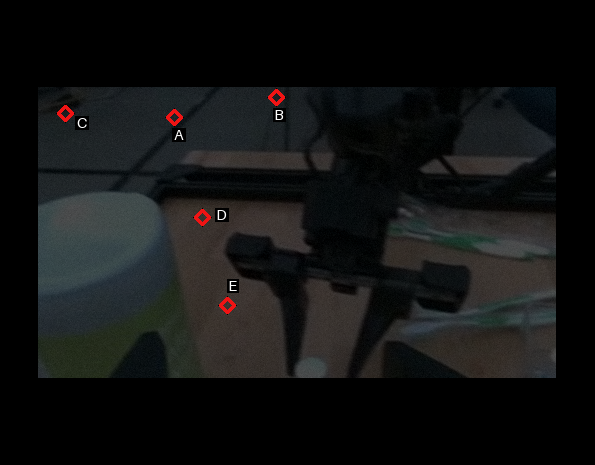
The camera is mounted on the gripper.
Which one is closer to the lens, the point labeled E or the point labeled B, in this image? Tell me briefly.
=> Closer: the point labeled E
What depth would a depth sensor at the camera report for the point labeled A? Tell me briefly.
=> Somewhere near 353 cm.
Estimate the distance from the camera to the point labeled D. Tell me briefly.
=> It's about 69 cm away.
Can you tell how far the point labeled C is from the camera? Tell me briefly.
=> 376 cm, roughly.
